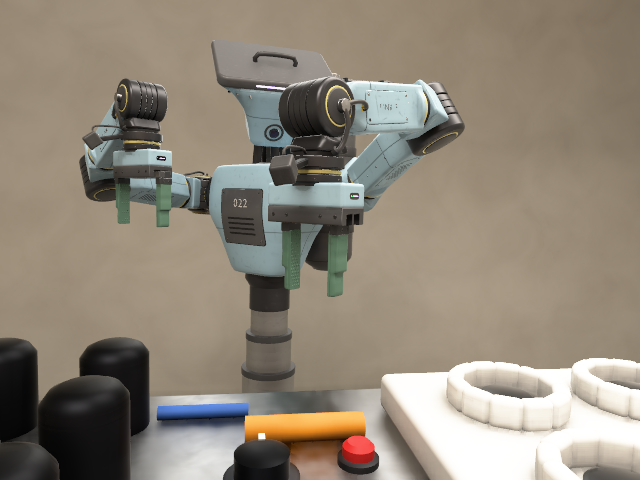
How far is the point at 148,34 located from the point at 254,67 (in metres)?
1.861

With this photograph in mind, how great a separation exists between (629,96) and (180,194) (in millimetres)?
3064

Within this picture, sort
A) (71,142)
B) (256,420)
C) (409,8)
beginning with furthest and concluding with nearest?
1. (409,8)
2. (71,142)
3. (256,420)

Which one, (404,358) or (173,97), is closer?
(173,97)

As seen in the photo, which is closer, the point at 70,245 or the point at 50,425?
the point at 50,425

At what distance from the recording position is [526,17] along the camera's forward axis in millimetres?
2906

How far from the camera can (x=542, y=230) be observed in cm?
304.6

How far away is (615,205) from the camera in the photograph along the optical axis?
3107 millimetres

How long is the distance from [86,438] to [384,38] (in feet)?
9.030

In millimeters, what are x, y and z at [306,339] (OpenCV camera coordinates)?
(-81, 598, 2881)

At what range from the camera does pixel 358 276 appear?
113.94 inches

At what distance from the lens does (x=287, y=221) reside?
57.7 cm

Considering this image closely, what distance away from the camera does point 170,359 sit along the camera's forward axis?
9.093ft

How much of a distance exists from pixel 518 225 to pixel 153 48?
2.391 metres

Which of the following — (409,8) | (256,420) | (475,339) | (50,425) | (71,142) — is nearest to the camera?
(50,425)

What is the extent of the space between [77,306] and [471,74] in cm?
265.1

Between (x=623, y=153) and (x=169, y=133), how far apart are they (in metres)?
2.818

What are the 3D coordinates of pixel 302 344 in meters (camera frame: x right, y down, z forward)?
(-0.105, 0.628, 2.880)

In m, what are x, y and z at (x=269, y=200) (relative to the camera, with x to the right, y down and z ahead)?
(-0.062, -0.049, 0.591)

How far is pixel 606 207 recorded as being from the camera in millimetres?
3099

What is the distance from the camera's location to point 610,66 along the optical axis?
3.015m

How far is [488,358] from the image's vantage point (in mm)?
3070
